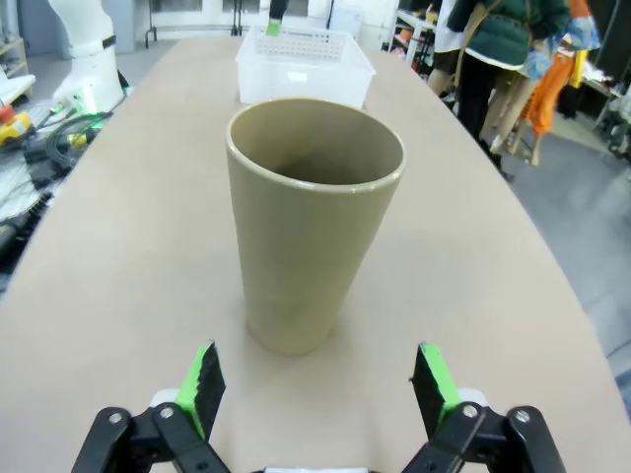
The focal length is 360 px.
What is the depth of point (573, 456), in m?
0.206
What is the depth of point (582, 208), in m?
2.214
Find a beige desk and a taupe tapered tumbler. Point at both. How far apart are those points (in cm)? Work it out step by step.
Beige desk: pixel (129, 227), depth ≈ 31.4 cm
Taupe tapered tumbler: pixel (313, 227), depth ≈ 14.9 cm
Offset in the image plane ≈ 18.0 cm
Depth offset = 31.4 − 14.9 = 16.5 cm
Straight-line distance = √(offset in the image plane² + depth offset²) = √(18.0² + 16.5²) = 24.4 cm
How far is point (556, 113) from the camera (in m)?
3.779
